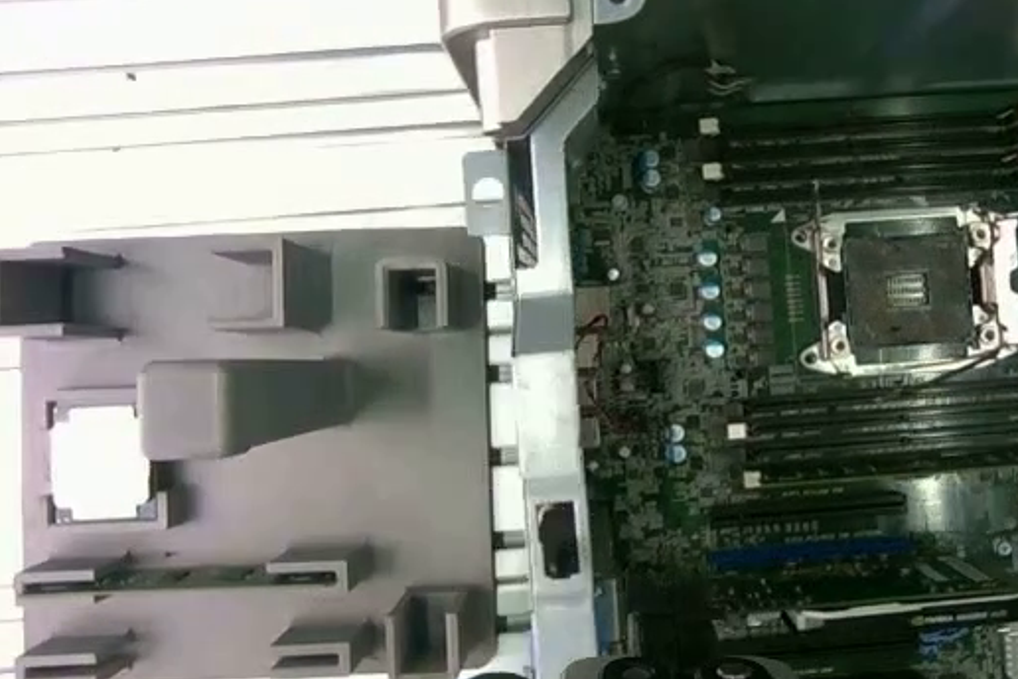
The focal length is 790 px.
Does the width of the bright square exceed 7.6cm? True or false?
Answer:
False.
I'd like the distance from the camera to the socket. (in centimeters) Digits only.
Answer:
35.8
Give me the range from the camera to the bright square. (in centimeters) Digits only.
Answer:
34.9
